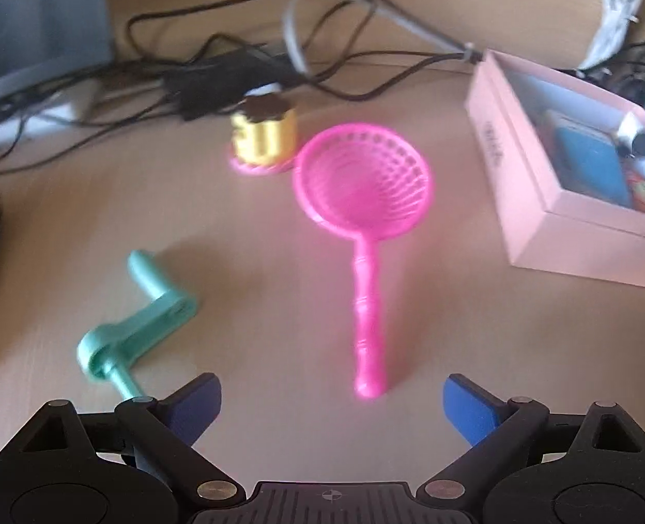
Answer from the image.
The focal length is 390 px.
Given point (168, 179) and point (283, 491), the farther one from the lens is point (168, 179).
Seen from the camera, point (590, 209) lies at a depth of 17.0 centimeters.
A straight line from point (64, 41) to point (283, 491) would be 27.9 centimeters long.
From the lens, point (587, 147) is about 24.1 centimeters away.
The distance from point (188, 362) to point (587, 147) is 31.6 centimeters.
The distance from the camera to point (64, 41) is 18.1 centimeters.
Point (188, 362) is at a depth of 17.8 centimeters.
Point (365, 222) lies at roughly 21.0 centimeters from the camera.
